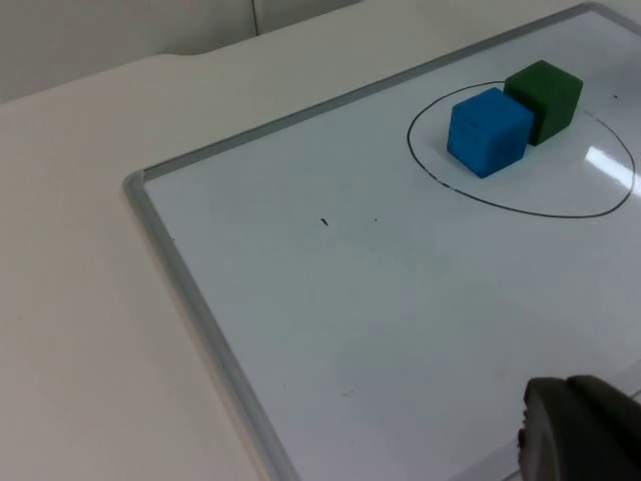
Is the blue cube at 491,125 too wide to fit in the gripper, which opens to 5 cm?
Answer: Yep.
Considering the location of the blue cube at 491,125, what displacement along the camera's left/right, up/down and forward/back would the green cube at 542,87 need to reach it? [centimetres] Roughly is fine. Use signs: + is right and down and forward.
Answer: [-5, +4, -3]
